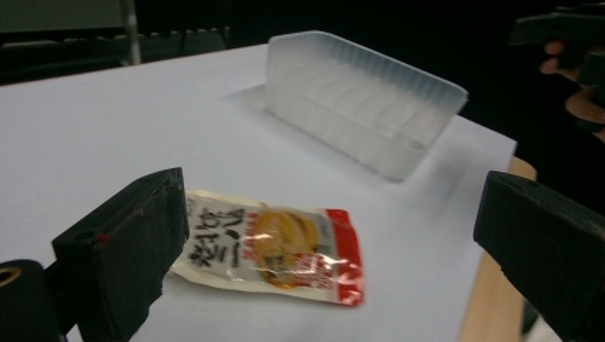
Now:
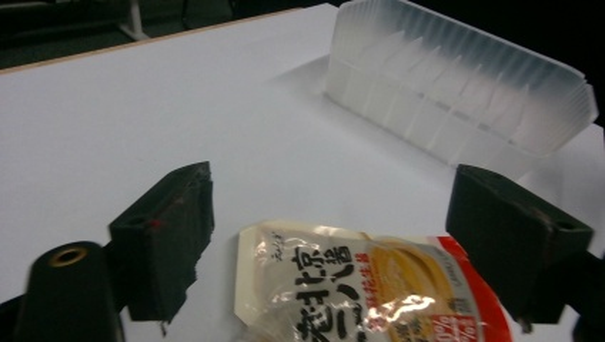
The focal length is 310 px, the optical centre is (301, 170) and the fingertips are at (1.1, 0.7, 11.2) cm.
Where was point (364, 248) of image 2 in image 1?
[258, 211]
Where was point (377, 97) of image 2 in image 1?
[300, 109]
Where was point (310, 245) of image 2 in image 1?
[216, 208]
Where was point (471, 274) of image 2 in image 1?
[340, 231]
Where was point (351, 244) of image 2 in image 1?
[249, 208]
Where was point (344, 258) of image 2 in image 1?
[238, 215]
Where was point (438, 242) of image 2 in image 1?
[325, 212]
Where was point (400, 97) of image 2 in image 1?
[316, 110]
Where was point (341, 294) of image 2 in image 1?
[228, 236]
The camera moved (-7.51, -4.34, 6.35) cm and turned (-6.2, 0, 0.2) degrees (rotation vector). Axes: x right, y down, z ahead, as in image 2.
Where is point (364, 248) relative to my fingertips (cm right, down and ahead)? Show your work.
Same point in image 1: (258, 211)
Lens distortion: small
Without the rotation = (258, 211) rotated by (6.2, 0, -0.2) degrees = (258, 177)
Shift in x = 258 − 364 = -106 px
Pixels from centre = 258 − 301 = -43 px
Depth = (focal length × move right − pixels from centre × move ahead) ÷ shift = (310 × (-7.51) − (-43) × 6.35) ÷ (-106) = (-2328.1 − (-273.05)) ÷ (-106) = -2055.05 ÷ (-106) = 19.4 cm
Right of the camera = (x − centre x) × depth ÷ focal length = (364 − 301) × 19.4 ÷ 310 = 3.9 cm
Down from the camera = (y − centre y) × depth ÷ focal length = (248 − 170) × 19.4 ÷ 310 = 4.9 cm
Offset = (right, down, depth) − fingertips = (3.9, 4.9, 19.4) − (1.1, 0.7, 11.2) = (2.8, 4.2, 8.2) cm
Between the fingers? no
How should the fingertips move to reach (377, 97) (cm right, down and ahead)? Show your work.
Same point in image 1: (300, 109)
Lens distortion: small
Without the rotation = (300, 109) rotated by (6.2, 0, -0.2) degrees = (300, 73)
Shift in x = 300 − 377 = -77 px
Pixels from centre = 300 − 301 = -1 px
Depth = (focal length × move right − pixels from centre × move ahead) ÷ shift = (310 × (-7.51) − (-1) × 6.35) ÷ (-77) = (-2328.1 − (-6.35)) ÷ (-77) = -2321.75 ÷ (-77) = 30.2 cm
Right of the camera = (x − centre x) × depth ÷ focal length = (377 − 301) × 30.2 ÷ 310 = 7.4 cm
Down from the camera = (y − centre y) × depth ÷ focal length = (97 − 170) × 30.2 ÷ 310 = -7.1 cm
Offset = (right, down, depth) − fingertips = (7.4, -7.1, 30.2) − (1.1, 0.7, 11.2) = (6.3, -7.8, 19.0) cm
Between the fingers? no
